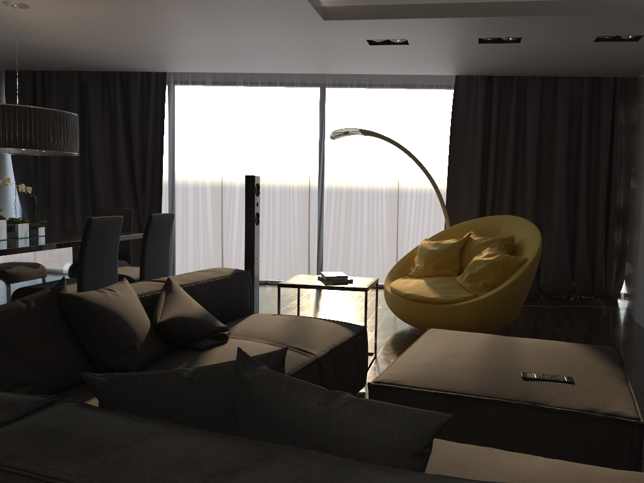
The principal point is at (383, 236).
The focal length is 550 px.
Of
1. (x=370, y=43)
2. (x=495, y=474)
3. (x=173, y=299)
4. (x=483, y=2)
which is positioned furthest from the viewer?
(x=370, y=43)

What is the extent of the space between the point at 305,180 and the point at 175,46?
2196 millimetres

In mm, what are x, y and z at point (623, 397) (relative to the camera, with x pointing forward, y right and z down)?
(2173, 945, 633)

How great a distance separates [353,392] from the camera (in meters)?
3.04

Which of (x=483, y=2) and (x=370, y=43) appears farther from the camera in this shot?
(x=370, y=43)

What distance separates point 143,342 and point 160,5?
2866 millimetres

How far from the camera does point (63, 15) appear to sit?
4.35m

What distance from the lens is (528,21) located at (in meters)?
4.21

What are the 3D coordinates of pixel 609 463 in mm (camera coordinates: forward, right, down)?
(1996, 817, 819)

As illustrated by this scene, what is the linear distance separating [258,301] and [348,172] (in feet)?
10.3

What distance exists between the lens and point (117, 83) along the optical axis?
6615 millimetres

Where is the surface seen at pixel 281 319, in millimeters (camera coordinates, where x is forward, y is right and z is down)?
(3126, -574, 470)

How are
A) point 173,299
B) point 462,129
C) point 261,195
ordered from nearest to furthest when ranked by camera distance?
point 173,299 → point 462,129 → point 261,195

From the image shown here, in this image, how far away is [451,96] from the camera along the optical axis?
21.8 ft

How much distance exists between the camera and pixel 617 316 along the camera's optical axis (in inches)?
220

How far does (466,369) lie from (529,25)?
3.03 metres

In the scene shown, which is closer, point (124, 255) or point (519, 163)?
point (124, 255)

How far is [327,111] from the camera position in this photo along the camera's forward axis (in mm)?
6684

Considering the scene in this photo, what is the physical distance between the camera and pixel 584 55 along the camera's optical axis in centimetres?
515

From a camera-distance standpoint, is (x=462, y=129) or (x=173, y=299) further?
(x=462, y=129)

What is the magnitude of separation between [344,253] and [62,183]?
3.54 meters

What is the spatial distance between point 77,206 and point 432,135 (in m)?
4.37

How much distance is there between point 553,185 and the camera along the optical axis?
631cm
